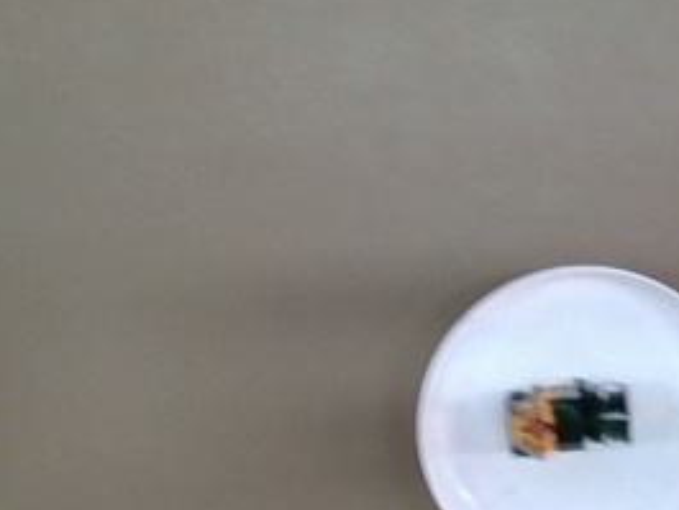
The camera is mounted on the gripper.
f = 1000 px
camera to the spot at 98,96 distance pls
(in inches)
Along the camera's viewing axis, the spot at 98,96 is 22.9 inches out.
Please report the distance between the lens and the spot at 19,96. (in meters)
From the lens, the spot at 19,96 is about 0.588 meters away.
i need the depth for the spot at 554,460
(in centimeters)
The z-distance from the camera to the spot at 554,460 is 55.6 centimeters.
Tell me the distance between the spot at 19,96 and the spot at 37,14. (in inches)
Measured point to point, the spot at 19,96 and the spot at 37,14 are 1.8 inches apart.
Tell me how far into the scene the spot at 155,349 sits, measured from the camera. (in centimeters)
The spot at 155,349 sits 59.2 centimeters from the camera.
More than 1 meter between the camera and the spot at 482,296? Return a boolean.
False
